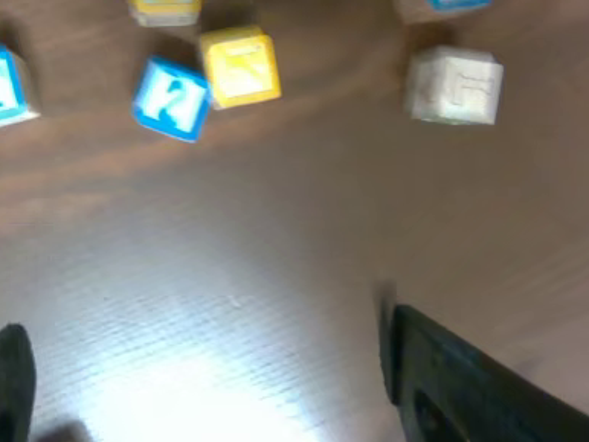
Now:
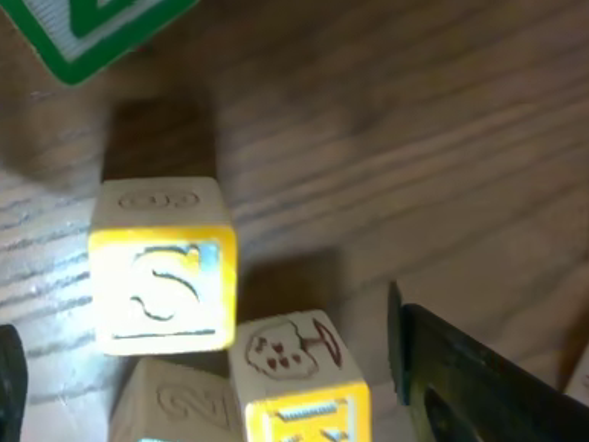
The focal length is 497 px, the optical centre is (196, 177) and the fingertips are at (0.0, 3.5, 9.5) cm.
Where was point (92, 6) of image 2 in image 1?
out of view
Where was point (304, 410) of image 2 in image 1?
[239, 52]
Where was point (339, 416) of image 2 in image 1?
[258, 56]
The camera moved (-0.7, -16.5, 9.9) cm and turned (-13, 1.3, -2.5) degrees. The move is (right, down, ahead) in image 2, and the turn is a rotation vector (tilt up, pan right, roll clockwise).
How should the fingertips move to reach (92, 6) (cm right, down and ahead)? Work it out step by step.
In image 1: out of view, so can't triangulate
Depth ≈ 8.4 cm
Right of the camera = (x - centre x) · depth / focal length = (92 - 196) · 8.4 / 497 = -1.8 cm
Down from the camera = (y - centre y) · depth / focal length = (6 - 177) · 8.4 / 497 = -2.9 cm
Offset = (right, down, depth) - fingertips = (-1.8, -2.9, 8.4) - (0.0, 3.5, 9.5) = (-1.8, -6.4, -1.1) cm
Between the fingers? no
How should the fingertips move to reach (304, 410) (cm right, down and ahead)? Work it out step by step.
In image 1: (239, 52)
Lens distortion: small
Corrected for the turn = (239, 52) rotated by (13, -1.3, 2.5) degrees = (239, -75)
Shift in y = -75 - 410 = -485 px
Pixels from centre = -75 - 177 = -252 px
Depth = (focal length · move down - pixels from centre · move ahead) / shift = (497 · (-16.5) - (-252) · 9.9) / (-485) = (-8200.5 - (-2494.8)) / (-485) = -5705.7 / (-485) = 11.8 cm
Right of the camera = (x - centre x) · depth / focal length = (304 - 196) · 11.8 / 497 = 2.6 cm
Down from the camera = (y - centre y) · depth / focal length = (410 - 177) · 11.8 / 497 = 5.5 cm
Offset = (right, down, depth) - fingertips = (2.6, 5.5, 11.8) - (0.0, 3.5, 9.5) = (2.6, 2.0, 2.3) cm
Between the fingers? no
